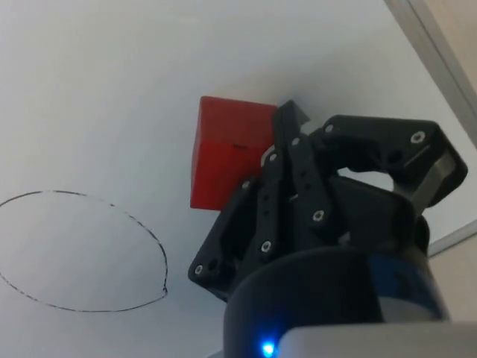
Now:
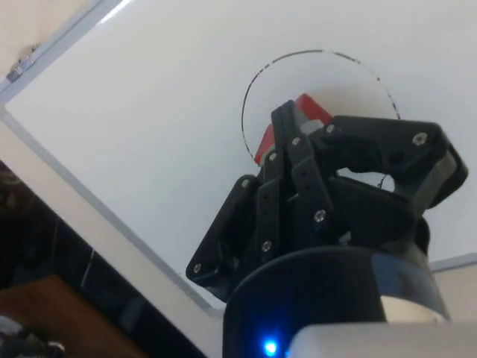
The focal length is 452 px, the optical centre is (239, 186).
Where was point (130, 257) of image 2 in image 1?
out of view
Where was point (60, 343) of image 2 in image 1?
out of view
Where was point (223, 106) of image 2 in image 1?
out of view
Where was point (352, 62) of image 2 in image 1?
[77, 194]
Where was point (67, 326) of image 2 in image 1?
out of view
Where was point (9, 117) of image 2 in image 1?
out of view
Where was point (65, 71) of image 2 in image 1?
out of view
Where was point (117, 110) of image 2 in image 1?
out of view
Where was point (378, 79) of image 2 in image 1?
[111, 204]
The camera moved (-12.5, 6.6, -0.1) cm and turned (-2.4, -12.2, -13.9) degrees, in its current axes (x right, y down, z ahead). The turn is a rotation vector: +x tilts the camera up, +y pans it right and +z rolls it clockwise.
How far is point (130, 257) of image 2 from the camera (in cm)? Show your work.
Same point in image 1: out of view, so can't triangulate
Depth by eye ≈ 60.3 cm
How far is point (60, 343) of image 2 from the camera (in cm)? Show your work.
Same point in image 1: out of view, so can't triangulate
Depth by eye ≈ 96.5 cm
